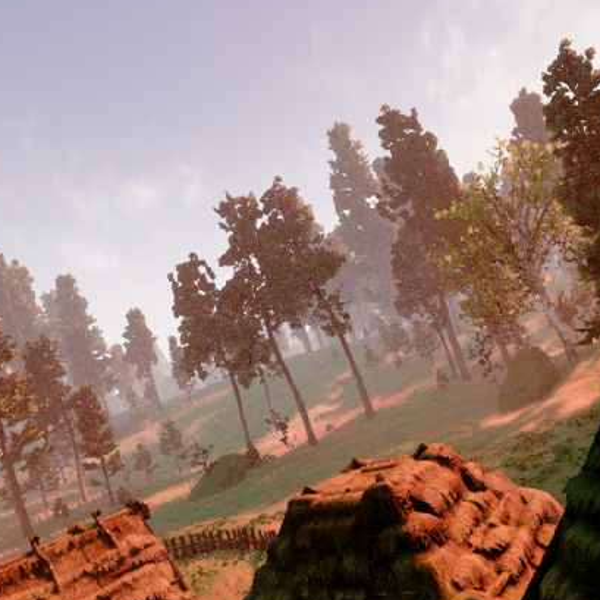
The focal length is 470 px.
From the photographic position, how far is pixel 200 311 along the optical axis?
69817mm

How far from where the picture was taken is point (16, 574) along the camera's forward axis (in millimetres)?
14346

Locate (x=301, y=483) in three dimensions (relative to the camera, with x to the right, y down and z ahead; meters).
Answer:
(0.24, 17.13, 42.44)

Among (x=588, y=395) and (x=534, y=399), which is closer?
(x=588, y=395)

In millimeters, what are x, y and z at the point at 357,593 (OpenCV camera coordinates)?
(1148, 5824, 8795)

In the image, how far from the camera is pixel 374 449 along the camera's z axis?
150 ft

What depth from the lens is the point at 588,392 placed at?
3662 centimetres

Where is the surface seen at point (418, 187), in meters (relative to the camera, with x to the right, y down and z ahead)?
(17.33, -16.01, 68.00)

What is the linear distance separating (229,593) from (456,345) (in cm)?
5330

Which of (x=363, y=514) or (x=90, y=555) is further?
(x=90, y=555)

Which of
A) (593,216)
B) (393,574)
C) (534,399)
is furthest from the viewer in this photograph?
(534,399)

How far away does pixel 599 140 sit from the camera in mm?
37322

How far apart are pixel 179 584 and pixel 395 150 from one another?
67309 millimetres

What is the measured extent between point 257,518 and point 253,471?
26611 millimetres

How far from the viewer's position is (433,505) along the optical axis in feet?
31.2

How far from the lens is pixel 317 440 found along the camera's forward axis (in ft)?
210

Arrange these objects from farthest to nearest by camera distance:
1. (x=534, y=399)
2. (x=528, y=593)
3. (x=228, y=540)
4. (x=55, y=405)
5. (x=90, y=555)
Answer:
(x=55, y=405), (x=534, y=399), (x=228, y=540), (x=90, y=555), (x=528, y=593)

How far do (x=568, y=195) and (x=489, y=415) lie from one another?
2108 cm

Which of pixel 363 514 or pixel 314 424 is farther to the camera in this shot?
pixel 314 424

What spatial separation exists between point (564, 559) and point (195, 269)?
65276mm

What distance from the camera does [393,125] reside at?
7167 centimetres

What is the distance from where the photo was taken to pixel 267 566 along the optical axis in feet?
35.9

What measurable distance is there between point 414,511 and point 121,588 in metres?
10.5
